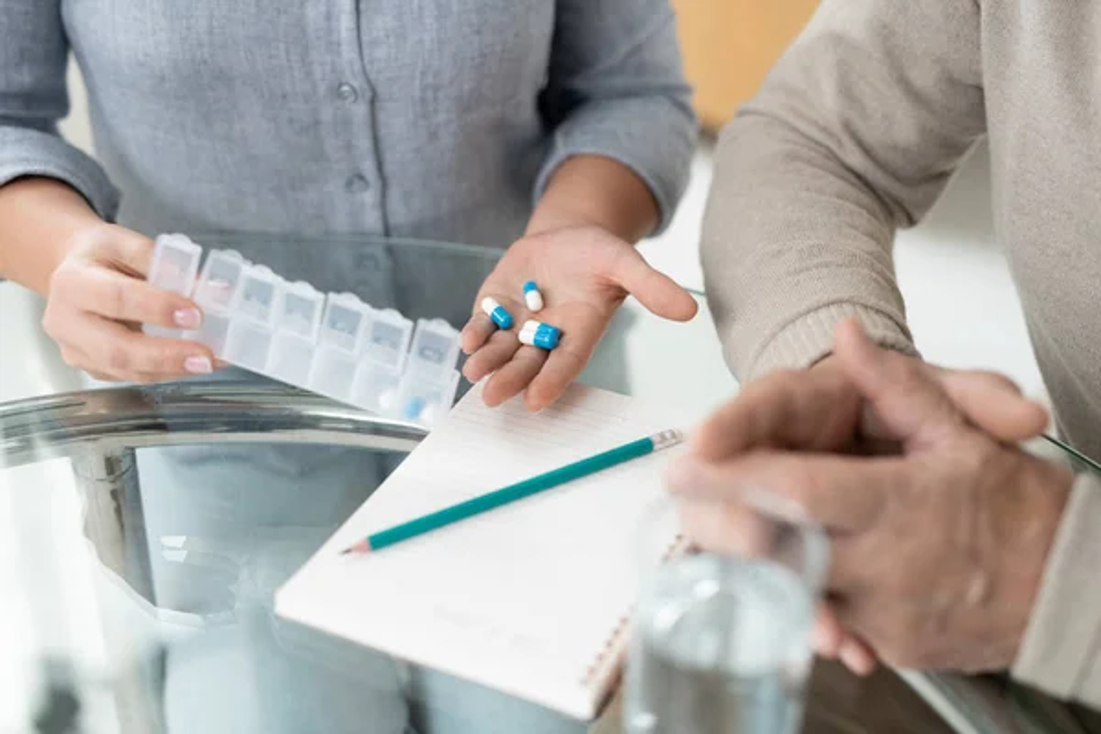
Input: what depth is the plastic pill organizer at x=311, y=334 at
Answer in millimeters.
Output: 970 millimetres
Input: the depth at pixel x=94, y=19? Answer in millimeters.
Output: 1052 millimetres
Input: Which of pixel x=822, y=136 and the teal pencil at x=514, y=494 is at the front, depth-wise?
Output: the teal pencil at x=514, y=494
Input: What's the depth of pixel x=492, y=371 in this frame? Answer in millimeters.
Output: 916 millimetres
